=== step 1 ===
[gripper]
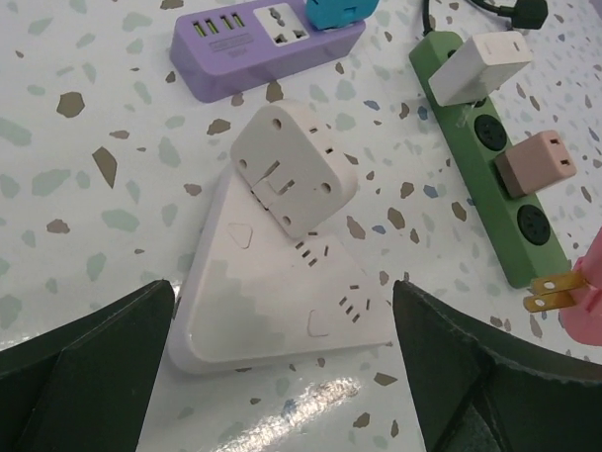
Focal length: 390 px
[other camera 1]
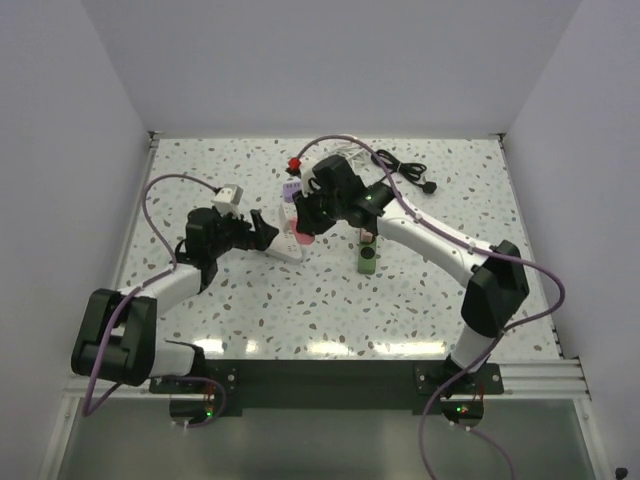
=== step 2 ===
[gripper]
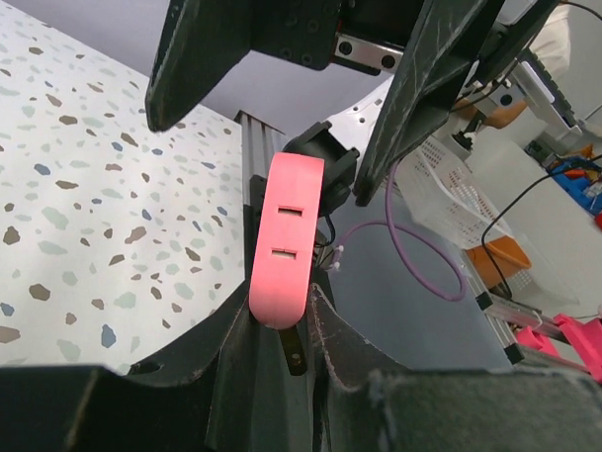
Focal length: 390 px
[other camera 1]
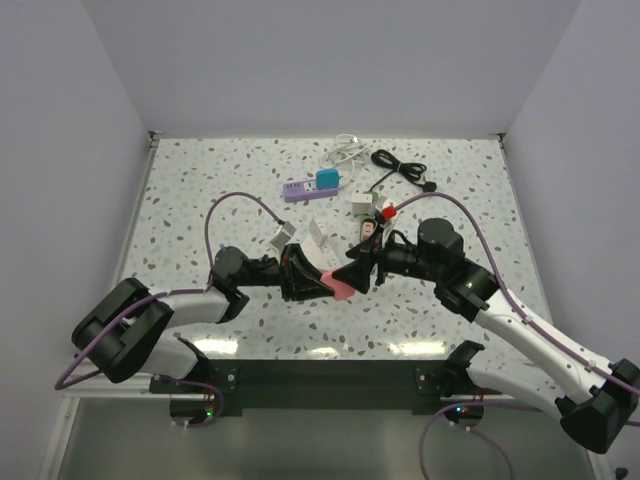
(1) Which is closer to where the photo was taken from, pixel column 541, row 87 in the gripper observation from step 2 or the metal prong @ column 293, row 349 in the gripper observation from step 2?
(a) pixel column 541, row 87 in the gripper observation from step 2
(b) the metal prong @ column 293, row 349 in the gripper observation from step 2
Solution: (b) the metal prong @ column 293, row 349 in the gripper observation from step 2
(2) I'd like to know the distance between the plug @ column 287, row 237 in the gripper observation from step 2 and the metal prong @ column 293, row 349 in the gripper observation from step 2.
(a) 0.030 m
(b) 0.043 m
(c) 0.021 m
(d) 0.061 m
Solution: (b) 0.043 m
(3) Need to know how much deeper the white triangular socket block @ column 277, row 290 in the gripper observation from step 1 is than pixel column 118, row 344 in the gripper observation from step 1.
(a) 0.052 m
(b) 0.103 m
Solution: (b) 0.103 m
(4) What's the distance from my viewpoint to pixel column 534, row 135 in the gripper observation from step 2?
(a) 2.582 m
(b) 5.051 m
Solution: (a) 2.582 m
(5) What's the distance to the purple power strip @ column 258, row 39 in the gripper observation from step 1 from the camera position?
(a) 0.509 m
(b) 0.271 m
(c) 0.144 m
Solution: (b) 0.271 m
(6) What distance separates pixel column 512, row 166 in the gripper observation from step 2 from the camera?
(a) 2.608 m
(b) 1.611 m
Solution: (a) 2.608 m
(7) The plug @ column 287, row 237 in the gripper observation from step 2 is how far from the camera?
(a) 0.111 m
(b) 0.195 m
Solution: (a) 0.111 m
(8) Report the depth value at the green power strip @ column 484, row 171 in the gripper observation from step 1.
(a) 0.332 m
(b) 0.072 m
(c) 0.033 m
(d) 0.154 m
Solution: (a) 0.332 m
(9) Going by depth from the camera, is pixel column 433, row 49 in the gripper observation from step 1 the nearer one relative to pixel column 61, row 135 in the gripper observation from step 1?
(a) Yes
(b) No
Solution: (b) No
